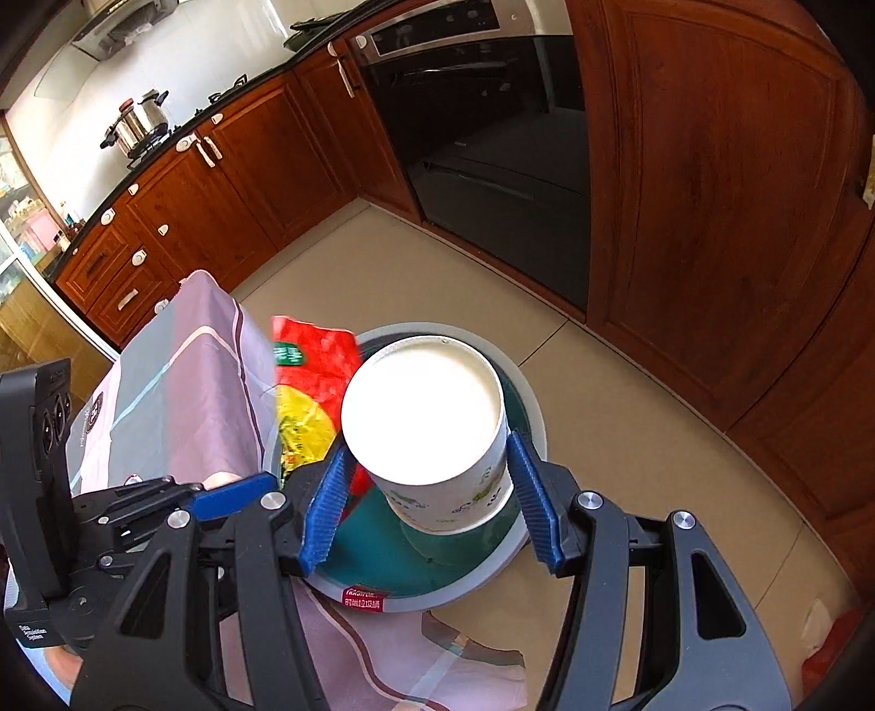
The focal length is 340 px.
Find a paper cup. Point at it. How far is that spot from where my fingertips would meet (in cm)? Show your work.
Where the fingertips would meet: at (435, 444), depth ≈ 12.9 cm
Paper cup: at (421, 405), depth ≈ 10.8 cm
Forward = object depth − fingertip depth = 10.8 − 12.9 = -2.1 cm
Right of the fingertips ≈ -0.5 cm
Down from the fingertips ≈ -1.9 cm
Straight-line distance = √(forward² + right² + down²) = √((-2.1)² + (-0.5)² + (-1.9)²) = 2.9 cm
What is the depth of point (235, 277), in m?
1.199
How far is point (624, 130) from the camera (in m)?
0.282
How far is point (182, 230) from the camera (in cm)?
94.2
